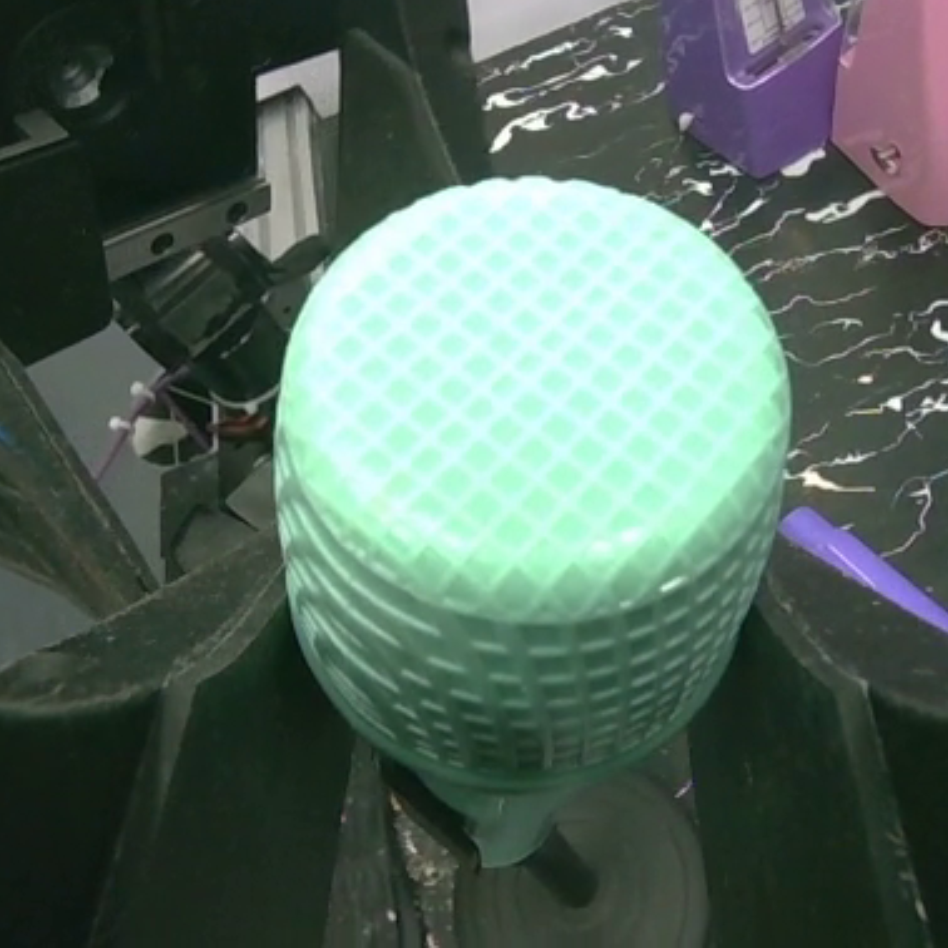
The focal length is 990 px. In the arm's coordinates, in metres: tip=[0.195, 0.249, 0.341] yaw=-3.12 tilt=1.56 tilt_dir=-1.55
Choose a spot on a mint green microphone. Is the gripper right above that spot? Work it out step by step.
Mint green microphone: pixel (535, 420)
Where the gripper would land: (770, 906)
Error right in the image ≈ 0.019 m, after correcting for the viewing angle (in raw pixels, the point is left of the landing spot)
Error up in the image ≈ -0.031 m, after correcting for the viewing angle (in raw pixels, the point is above the landing spot)
Image right, in the arm's axes = (cos(yaw), sin(yaw)) = (cos(-3.12), sin(-3.12)) = (-1.000, -0.022)
Image up, in the arm's axes = (-sin(yaw), cos(yaw)) = (0.022, -1.000)
Move = error right · image right + error up · image up = 0.019 · (-1.000, -0.022) + (-0.031) · (0.022, -1.000) = (-0.020, 0.031) m
New position = tip + move = (0.195, 0.249) + (-0.020, 0.031) = (0.175, 0.280) m
Length of the move = √((-0.020)² + 0.031²) = 0.037 m
Lined up (within 0.02 m)? 0.037 ≥ 0.02, so no
